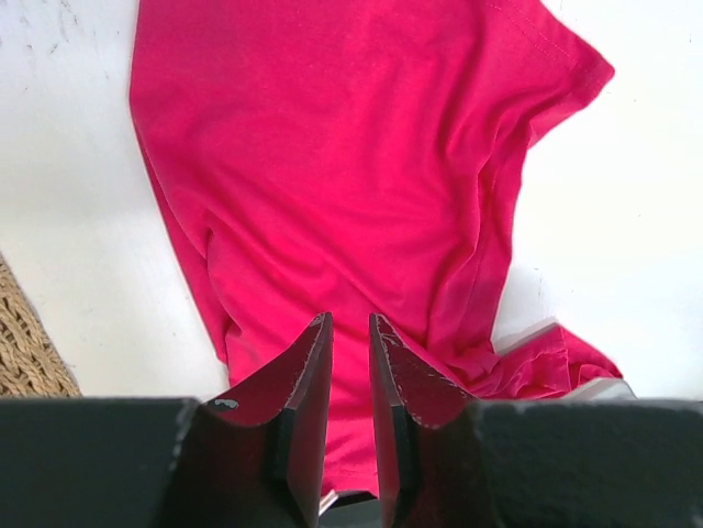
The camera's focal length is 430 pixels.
- Answer this for the image: the spot at (153, 426) closer to the camera than the spot at (337, 162)?
= Yes
- how far away is the spot at (430, 299) from the camera in this shot
Answer in cm.
= 36.8
- Report the depth value at the spot at (527, 173). Answer in cm.
= 34.0
- What's the 3D distance the spot at (430, 299) to the spot at (253, 123), in cm?
= 19.8
- So how far away from us is the spot at (253, 123) in this picture, in cm?
= 28.9
